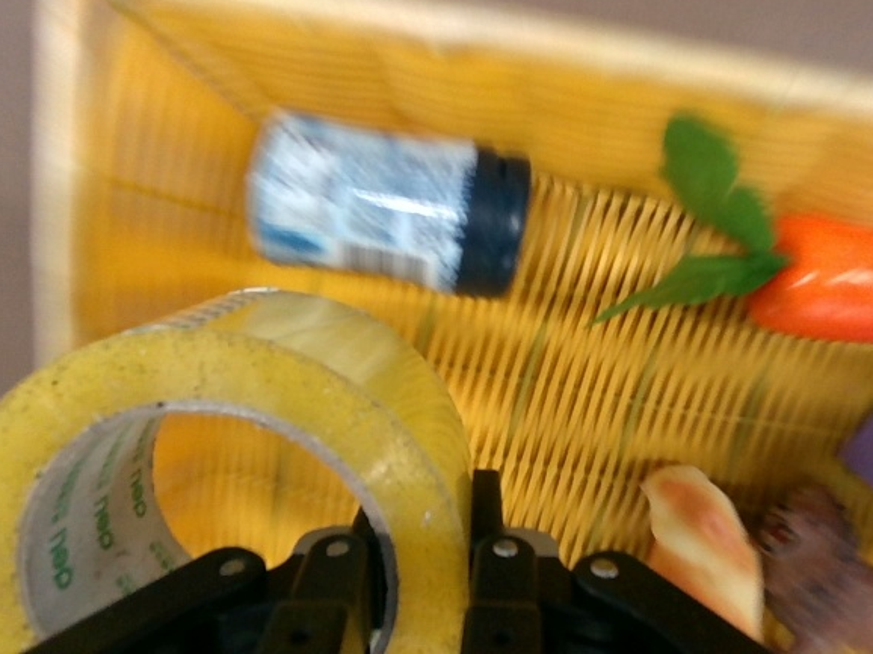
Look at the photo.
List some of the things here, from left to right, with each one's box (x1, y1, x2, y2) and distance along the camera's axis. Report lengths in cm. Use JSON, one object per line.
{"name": "blue bottle", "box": [248, 112, 530, 296], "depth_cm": 16.9}
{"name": "toy bread slice", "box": [642, 465, 764, 640], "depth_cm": 21.1}

